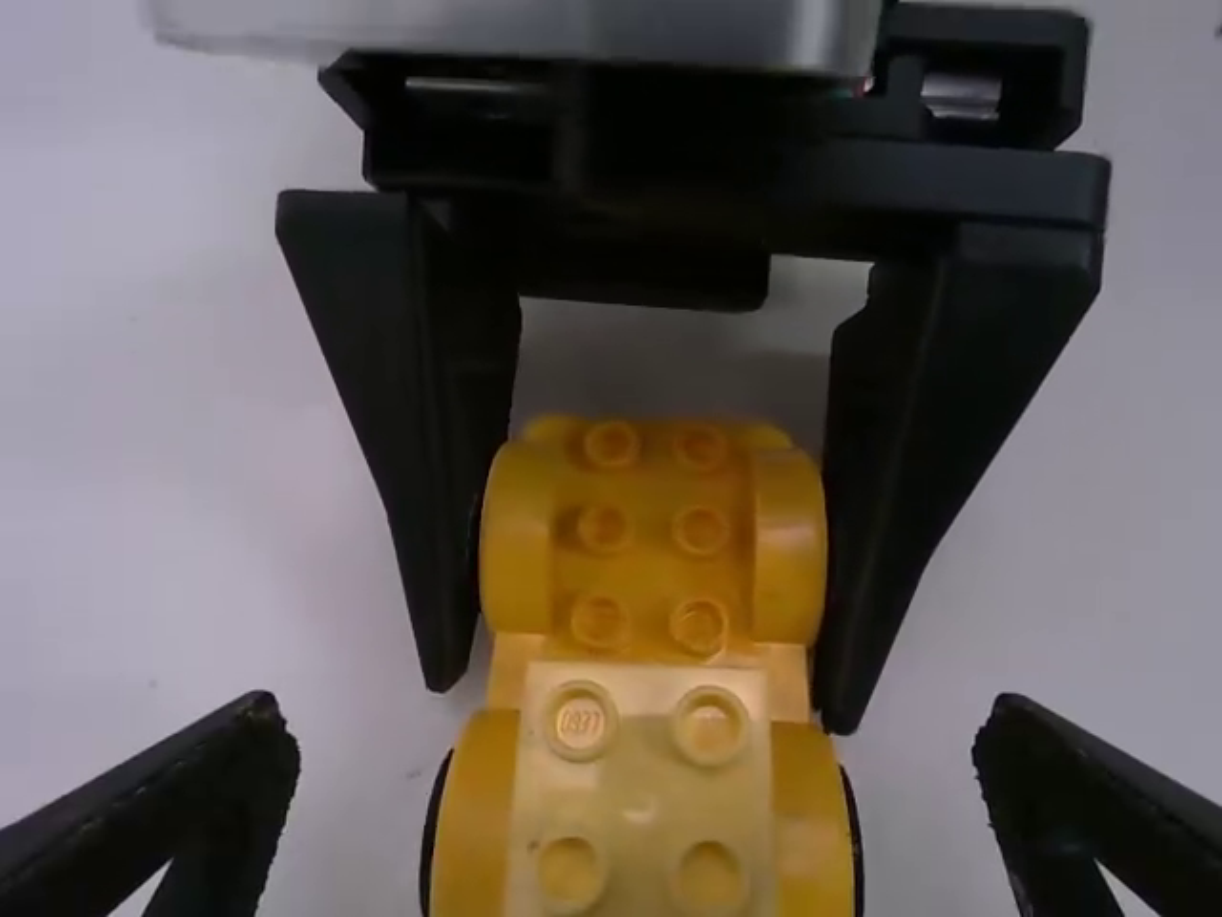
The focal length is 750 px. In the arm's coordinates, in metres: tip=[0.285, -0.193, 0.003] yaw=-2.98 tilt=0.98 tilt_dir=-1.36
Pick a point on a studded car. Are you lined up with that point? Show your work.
Studded car: at (646, 728)
Spot straight below the gripper: (631, 736)
Offset right in the image ≈ 0.001 m
Offset up in the image ≈ 0.001 m
Image right, in the arm's axes = (cos(yaw), sin(yaw)) = (cos(-2.98), sin(-2.98)) = (-0.987, -0.161)
Image up, in the arm's axes = (-sin(yaw), cos(yaw)) = (0.161, -0.987)
Move = offset right · image right + offset up · image up = 0.001 · (-0.987, -0.161) + 0.001 · (0.161, -0.987) = (-0.001, -0.001) m
Goal = tip + move = (0.285, -0.193) + (-0.001, -0.001) = (0.284, -0.194) m
Length of the move = √((-0.001)² + (-0.001)²) = 0.001 m
Lined up (within 0.02 m)? 0.001 < 0.02, so yes
